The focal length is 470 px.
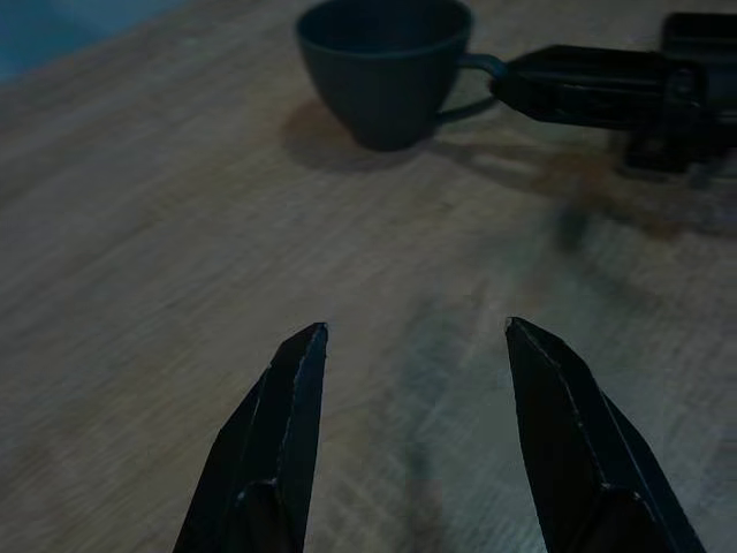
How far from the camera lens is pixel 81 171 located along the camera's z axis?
12.33 inches

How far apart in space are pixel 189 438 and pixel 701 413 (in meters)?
0.201

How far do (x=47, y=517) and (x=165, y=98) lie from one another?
0.991 ft

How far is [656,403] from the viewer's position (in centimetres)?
18.2

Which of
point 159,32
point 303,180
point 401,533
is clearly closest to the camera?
point 401,533

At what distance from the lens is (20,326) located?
0.233 metres

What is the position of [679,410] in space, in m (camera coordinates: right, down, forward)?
(0.119, 0.052, 0.180)

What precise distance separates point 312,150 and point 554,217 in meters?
0.155

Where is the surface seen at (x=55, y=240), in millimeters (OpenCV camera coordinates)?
(-184, -20, 271)

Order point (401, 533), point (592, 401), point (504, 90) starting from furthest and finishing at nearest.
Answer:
point (504, 90) → point (401, 533) → point (592, 401)

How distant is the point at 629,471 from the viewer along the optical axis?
0.219 ft

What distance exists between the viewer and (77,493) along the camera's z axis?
0.585 feet

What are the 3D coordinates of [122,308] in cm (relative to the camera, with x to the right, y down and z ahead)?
(-12.6, 1.7, 23.6)

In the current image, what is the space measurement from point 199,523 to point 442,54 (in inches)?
9.31

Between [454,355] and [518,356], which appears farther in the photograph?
[454,355]

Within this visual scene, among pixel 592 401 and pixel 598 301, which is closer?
pixel 592 401

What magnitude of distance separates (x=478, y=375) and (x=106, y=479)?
0.152 meters

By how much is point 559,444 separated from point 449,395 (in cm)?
11.0

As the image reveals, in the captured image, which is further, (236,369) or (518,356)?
(236,369)

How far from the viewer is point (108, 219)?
280 mm

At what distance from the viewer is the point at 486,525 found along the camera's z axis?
6.14 inches

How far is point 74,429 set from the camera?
0.643 ft

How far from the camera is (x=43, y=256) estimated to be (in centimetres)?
26.3
